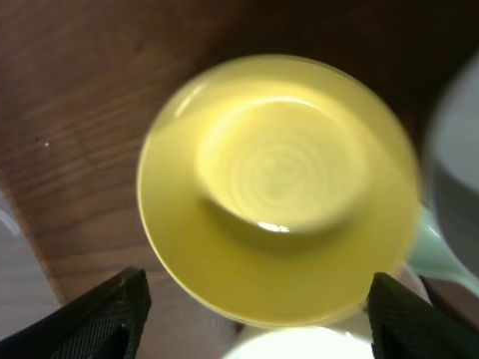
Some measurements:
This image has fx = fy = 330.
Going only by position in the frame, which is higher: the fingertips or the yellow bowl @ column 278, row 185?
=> The yellow bowl @ column 278, row 185.
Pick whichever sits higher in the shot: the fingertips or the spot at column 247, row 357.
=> The fingertips.
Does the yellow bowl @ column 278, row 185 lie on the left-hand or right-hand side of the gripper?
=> Right.
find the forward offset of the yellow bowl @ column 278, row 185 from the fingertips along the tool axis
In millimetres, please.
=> Approx. 88 millimetres.
